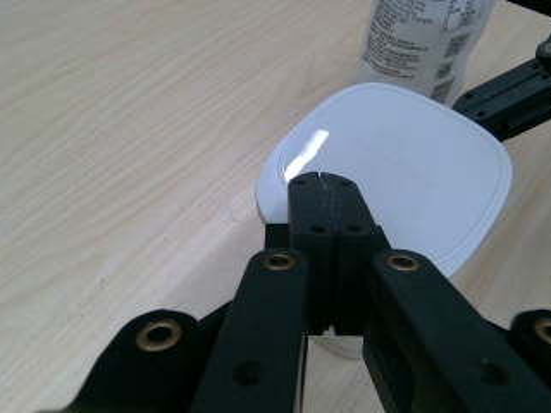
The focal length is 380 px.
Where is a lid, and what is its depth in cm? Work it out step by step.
Location: (419, 162)
Endpoints: (281, 140), (502, 205)
Apparent size = √((502 - 281)² + (205 - 140)²) = 230 px
Actual size ≈ 7.0 cm
Distance = focal length × actual size / apparent size = 380 × 7.0 / 230 = 11.6 cm
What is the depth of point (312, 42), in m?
0.374
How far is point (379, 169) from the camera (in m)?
0.118
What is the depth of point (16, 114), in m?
0.297
